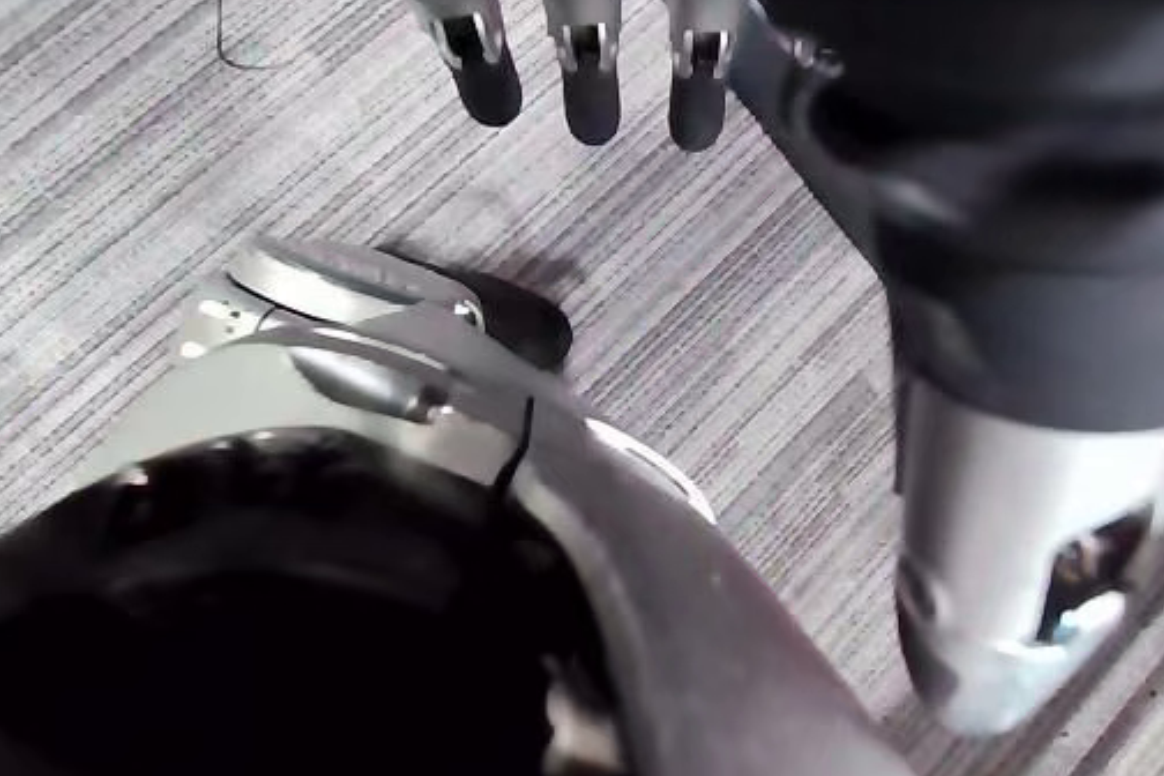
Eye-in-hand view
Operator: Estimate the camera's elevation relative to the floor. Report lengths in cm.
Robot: The camera is at 58.3 centimetres.
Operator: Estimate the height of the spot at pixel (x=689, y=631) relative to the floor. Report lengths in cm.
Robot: Its height is 49.3 centimetres.
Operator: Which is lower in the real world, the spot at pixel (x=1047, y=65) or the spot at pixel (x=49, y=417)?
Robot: It's the spot at pixel (x=49, y=417).
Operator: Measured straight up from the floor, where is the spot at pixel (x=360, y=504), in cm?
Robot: Its height is 46.0 centimetres.
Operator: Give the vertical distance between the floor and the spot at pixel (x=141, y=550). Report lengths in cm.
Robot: Its height is 47.3 centimetres.
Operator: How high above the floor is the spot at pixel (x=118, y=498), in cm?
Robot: Its height is 46.4 centimetres.
